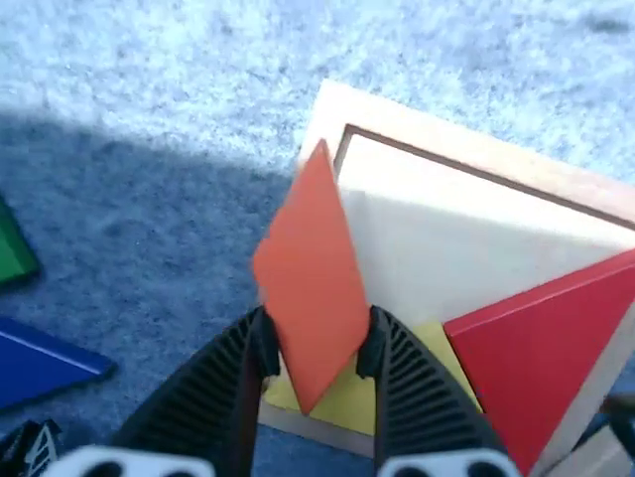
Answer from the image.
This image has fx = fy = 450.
In this image, which is closer: pixel [109, 333] or the wooden tray at [437, 149]? wooden tray at [437, 149]
Taking pixel [388, 42] as the reference, how far behind it is pixel [35, 429] in depth in inches? 1.3
What's the distance to the red triangle at [536, 348] from the camera position in inches? 5.7
what's the real distance the wooden tray at [437, 149] to the red triangle at [536, 348]
Measure in inches. 2.8
